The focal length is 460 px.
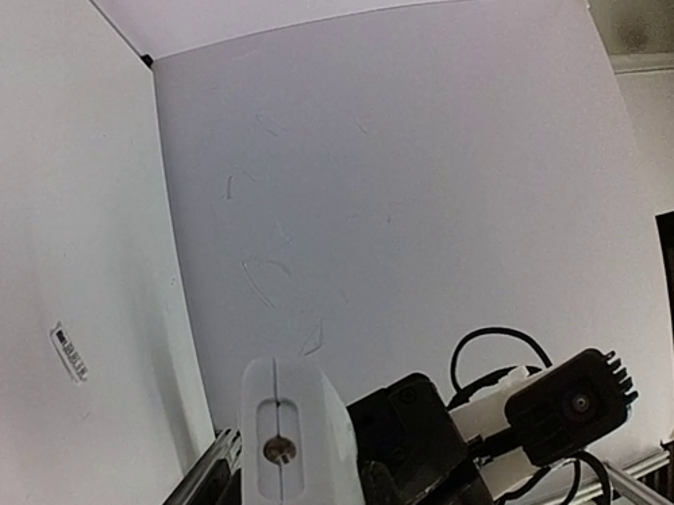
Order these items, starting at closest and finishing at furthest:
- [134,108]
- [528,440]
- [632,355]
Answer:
[528,440] → [134,108] → [632,355]

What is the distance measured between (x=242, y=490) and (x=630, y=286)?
97.3cm

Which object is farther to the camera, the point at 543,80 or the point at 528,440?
the point at 543,80

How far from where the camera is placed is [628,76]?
1.351 m

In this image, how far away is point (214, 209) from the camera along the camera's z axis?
0.819 meters

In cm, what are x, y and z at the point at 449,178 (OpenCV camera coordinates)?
(20.8, -13.5, 82.9)

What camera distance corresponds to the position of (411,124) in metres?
0.834

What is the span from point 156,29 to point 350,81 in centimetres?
38.2

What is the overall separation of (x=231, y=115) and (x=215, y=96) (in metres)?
0.054

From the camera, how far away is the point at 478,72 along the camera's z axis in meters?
0.840

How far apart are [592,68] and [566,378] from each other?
0.933 m

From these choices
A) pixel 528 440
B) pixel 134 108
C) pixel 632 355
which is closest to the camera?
pixel 528 440

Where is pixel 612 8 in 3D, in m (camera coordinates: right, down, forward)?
(0.880, -0.759, 1.136)

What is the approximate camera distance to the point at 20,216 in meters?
0.345

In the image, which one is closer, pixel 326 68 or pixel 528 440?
pixel 528 440

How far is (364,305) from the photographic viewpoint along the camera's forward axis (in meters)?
0.816

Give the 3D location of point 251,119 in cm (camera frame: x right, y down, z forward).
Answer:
(-15.8, -25.0, 83.2)

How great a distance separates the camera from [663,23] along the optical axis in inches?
46.67

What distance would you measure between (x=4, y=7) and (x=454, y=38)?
2.586ft

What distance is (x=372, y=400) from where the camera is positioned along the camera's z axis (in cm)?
21.1

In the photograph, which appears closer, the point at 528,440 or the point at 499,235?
the point at 528,440

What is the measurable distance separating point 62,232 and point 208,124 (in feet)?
1.547

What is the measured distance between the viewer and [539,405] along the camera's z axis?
6.84 inches
